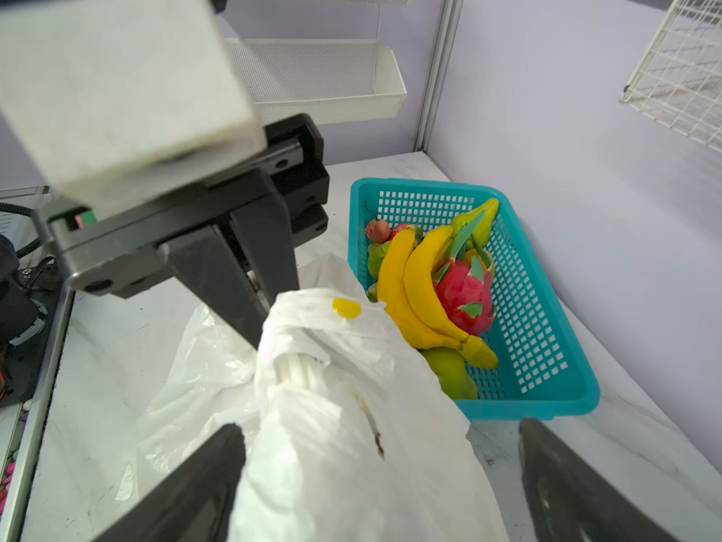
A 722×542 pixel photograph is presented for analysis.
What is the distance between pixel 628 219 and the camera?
0.400 m

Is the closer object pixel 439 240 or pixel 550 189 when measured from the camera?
pixel 439 240

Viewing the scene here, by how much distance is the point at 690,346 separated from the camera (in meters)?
0.366

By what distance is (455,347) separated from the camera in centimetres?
34.5

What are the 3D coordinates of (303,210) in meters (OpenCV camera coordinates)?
(-0.030, -0.030, 0.163)

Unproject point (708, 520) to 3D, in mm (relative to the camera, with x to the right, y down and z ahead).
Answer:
(387, 259, 323)

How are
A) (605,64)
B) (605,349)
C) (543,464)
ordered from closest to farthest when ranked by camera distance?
(543,464) → (605,64) → (605,349)

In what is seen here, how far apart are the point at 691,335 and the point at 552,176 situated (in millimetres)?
276

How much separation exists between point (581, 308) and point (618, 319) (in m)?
0.056

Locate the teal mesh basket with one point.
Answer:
(548, 371)

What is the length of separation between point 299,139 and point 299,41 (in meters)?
0.533

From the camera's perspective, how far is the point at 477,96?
0.603m

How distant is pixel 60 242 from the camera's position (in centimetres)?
10.1

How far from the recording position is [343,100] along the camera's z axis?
0.505 meters

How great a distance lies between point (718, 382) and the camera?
348 mm

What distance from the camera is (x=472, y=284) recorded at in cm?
38.0

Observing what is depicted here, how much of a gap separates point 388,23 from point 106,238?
0.676 m

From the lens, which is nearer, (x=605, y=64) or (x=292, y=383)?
(x=292, y=383)
